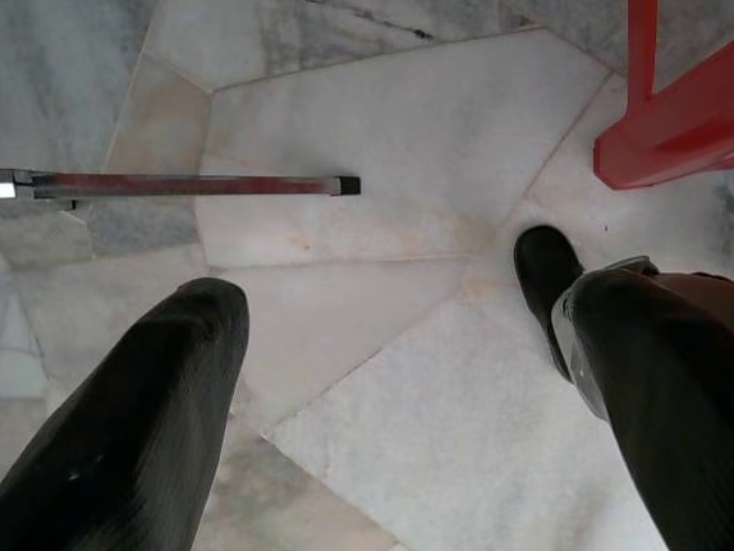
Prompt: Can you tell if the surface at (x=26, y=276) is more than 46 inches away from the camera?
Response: no

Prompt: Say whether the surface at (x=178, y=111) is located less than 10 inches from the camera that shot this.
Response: no

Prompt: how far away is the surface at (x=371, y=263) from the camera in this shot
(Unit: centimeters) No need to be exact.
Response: 65 centimeters

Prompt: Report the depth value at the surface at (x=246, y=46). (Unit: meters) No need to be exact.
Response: 0.64 meters

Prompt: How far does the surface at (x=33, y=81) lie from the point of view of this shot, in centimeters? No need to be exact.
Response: 71 centimeters

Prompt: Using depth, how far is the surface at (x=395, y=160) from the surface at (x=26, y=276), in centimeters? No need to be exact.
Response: 56 centimeters

